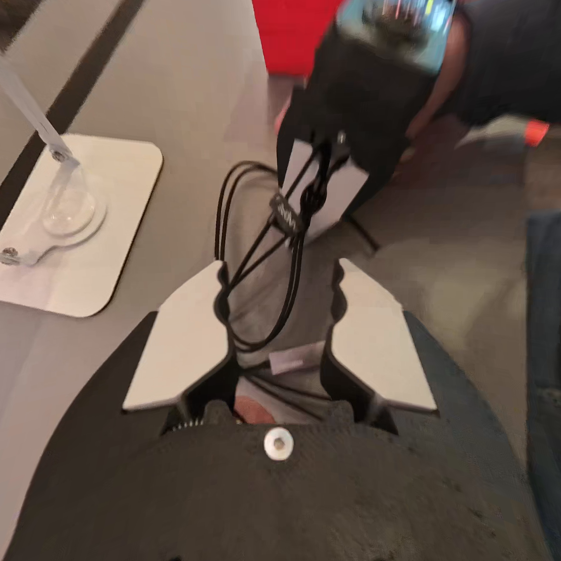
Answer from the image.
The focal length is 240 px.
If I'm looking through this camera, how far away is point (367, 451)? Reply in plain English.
Around 48 mm.

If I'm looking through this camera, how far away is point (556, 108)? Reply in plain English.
Around 192 mm.

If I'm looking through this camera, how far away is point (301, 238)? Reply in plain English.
Around 222 mm.

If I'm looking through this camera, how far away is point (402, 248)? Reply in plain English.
Around 244 mm.

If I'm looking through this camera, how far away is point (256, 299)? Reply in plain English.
Around 243 mm.

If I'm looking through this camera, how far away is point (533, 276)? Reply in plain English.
Around 270 mm.

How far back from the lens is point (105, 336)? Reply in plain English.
It's about 245 mm away.

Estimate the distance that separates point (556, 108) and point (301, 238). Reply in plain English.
230 mm or so.

